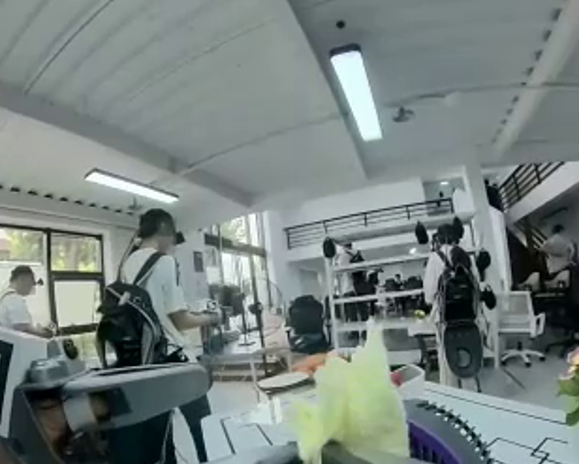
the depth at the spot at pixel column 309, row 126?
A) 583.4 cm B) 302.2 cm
B) 302.2 cm
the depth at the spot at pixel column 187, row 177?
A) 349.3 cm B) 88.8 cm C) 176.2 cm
A) 349.3 cm
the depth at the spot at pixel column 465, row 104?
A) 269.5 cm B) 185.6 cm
A) 269.5 cm
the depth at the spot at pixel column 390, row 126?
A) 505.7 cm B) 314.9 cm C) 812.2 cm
B) 314.9 cm
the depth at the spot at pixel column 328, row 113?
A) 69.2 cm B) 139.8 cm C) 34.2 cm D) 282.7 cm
D) 282.7 cm
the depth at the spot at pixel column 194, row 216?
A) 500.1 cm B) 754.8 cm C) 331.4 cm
A) 500.1 cm
